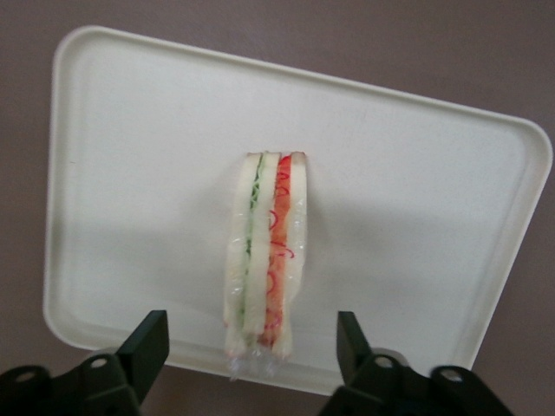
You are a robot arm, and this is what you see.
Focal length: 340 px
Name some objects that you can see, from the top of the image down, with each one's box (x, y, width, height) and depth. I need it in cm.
1. white tray: [44, 27, 508, 366]; 27.2 cm
2. wrapped sandwich: [224, 152, 82, 223]; 20.9 cm

